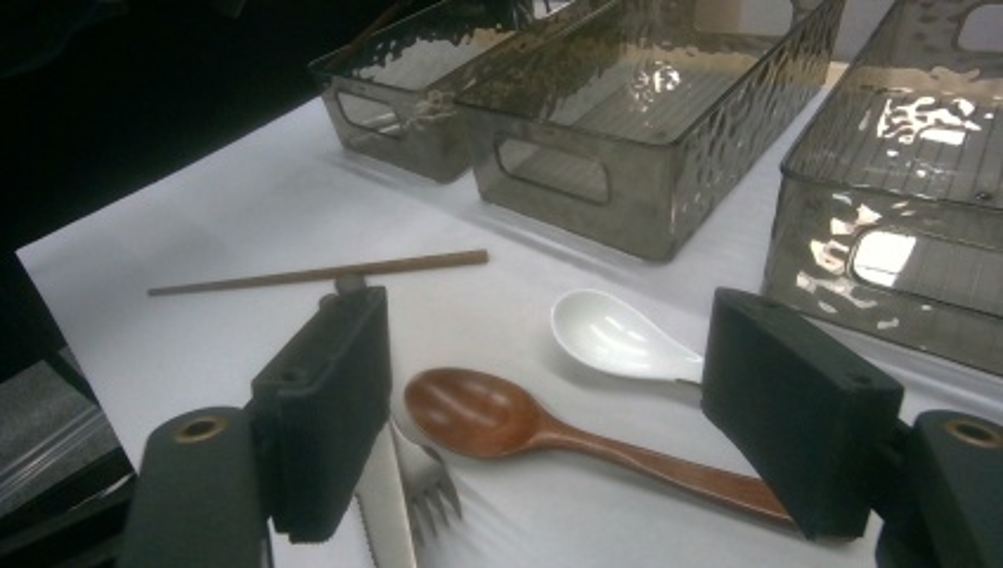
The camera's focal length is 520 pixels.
Q: Roughly how long would you say the white spoon at 616,339 is? A rough figure will do.
A: approx. 7 cm
Q: What depth would a depth sensor at the camera report for the brown spoon at 557,436? A rough figure will do.
A: approx. 22 cm
Q: Find the distance between the white spoon at 616,339 and the camera. A rough figure will do.
A: approx. 25 cm
